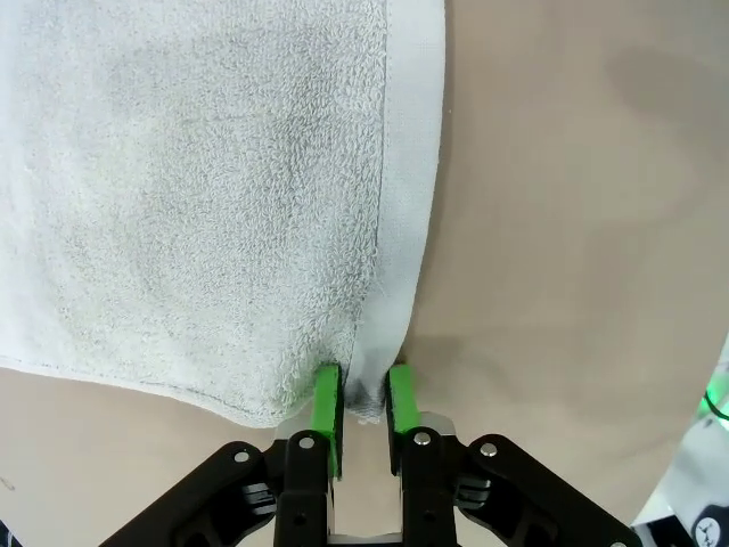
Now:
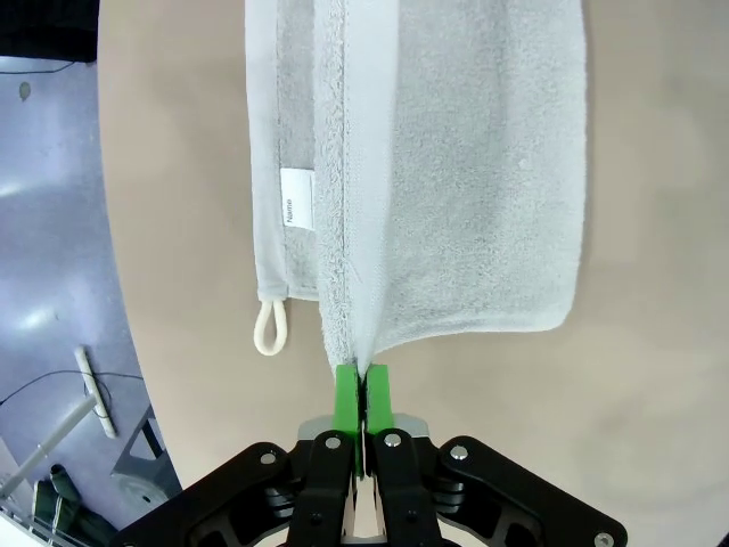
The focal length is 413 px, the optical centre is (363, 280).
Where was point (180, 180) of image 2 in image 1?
out of view
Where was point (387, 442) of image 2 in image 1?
on the gripper
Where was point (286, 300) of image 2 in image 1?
out of view
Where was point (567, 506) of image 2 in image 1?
on the gripper
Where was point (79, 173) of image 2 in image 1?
out of view
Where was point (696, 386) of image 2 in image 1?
hidden
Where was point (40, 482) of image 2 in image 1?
out of view
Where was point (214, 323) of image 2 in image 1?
out of view
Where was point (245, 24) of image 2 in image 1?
out of view
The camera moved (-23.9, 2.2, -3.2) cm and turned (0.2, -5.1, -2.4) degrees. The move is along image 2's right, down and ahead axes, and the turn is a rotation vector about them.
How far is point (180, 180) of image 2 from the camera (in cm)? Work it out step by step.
Match in image 1: out of view, so can't triangulate
Depth by eye ≈ 21.6 cm
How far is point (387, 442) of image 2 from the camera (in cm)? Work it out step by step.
Match in image 1: it moves with the camera, so can't triangulate
Depth by eye ≈ 10.4 cm
